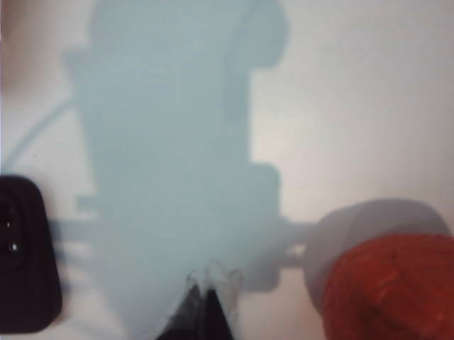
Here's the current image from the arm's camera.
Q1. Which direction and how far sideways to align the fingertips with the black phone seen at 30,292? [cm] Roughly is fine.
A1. My estimate is 9 centimetres to the left.

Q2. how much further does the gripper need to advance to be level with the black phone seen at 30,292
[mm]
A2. 42 millimetres in the pointing direction.

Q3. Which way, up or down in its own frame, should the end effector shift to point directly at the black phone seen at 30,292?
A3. Shift down.

